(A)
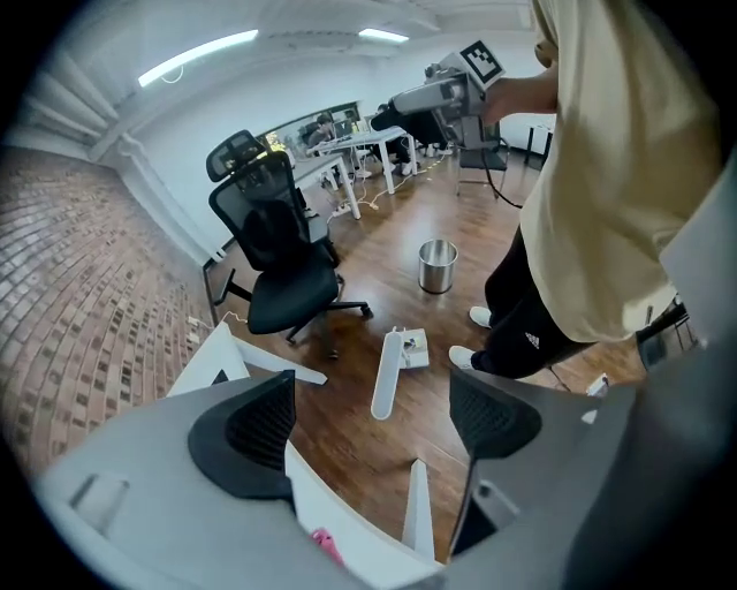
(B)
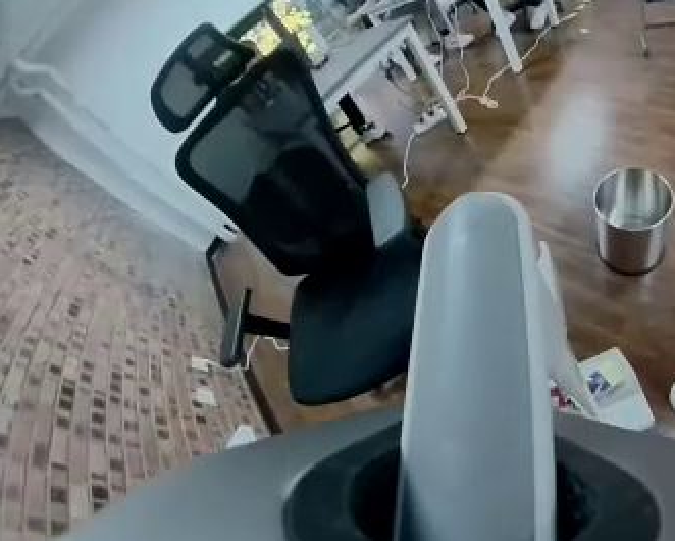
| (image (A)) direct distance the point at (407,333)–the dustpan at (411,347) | 10 cm. |
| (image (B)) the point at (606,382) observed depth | 64 cm. |
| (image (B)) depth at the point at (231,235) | 326 cm. |
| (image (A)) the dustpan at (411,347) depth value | 96 cm. |
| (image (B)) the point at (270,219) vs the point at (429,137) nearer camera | The point at (270,219). |
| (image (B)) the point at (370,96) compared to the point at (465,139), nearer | The point at (465,139). |
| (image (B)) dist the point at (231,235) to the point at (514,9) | 341 cm. |
